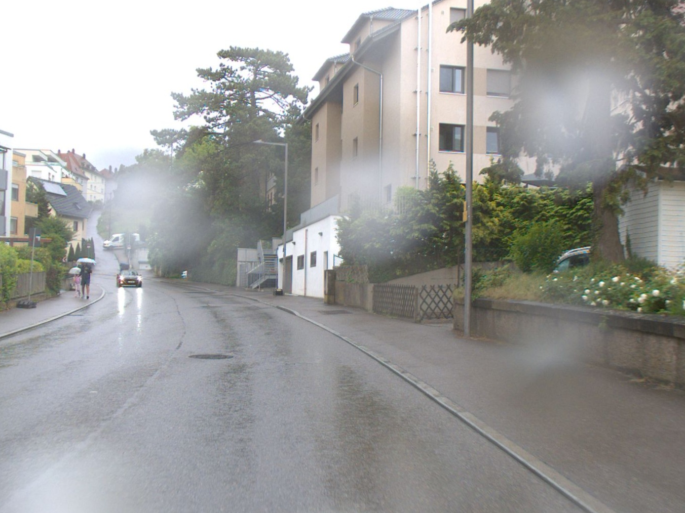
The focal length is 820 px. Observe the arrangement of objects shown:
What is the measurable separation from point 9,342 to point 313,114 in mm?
40849

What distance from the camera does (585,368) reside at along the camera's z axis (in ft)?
38.9

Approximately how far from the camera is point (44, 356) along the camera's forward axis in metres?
14.2

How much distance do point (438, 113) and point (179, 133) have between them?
3550 centimetres

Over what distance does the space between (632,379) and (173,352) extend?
8399 millimetres

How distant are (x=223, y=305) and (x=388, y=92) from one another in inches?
578

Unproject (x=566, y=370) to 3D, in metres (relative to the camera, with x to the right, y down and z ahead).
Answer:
(3.15, 1.53, 11.58)

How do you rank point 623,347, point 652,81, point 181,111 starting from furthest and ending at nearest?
1. point 181,111
2. point 652,81
3. point 623,347

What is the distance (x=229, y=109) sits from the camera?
212 ft

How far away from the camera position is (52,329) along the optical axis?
20.4 m

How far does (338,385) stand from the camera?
36.4 feet

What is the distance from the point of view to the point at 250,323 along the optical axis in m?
23.4

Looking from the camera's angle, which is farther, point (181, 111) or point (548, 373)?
point (181, 111)

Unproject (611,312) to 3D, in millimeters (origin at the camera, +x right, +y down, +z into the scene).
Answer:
(3680, 730, 11302)

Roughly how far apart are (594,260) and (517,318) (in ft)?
7.58

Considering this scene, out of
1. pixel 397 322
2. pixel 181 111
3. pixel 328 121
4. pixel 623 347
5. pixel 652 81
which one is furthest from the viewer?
pixel 181 111

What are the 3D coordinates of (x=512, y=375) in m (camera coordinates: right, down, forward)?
(2.38, 1.58, 11.48)

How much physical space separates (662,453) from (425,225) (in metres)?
19.7

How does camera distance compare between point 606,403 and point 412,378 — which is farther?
point 412,378

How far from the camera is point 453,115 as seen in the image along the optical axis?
134 feet

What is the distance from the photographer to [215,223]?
65129 mm

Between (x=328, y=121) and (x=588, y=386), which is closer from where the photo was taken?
(x=588, y=386)

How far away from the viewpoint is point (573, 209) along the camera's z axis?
86.6ft
